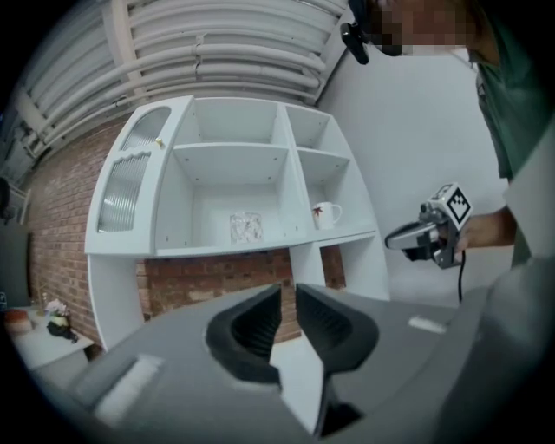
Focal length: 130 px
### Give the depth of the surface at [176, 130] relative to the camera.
~320 mm

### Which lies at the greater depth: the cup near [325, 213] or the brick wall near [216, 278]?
the brick wall

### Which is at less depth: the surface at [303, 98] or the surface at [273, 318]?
the surface at [273, 318]

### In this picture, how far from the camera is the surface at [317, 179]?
~652 mm

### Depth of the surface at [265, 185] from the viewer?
~628 mm

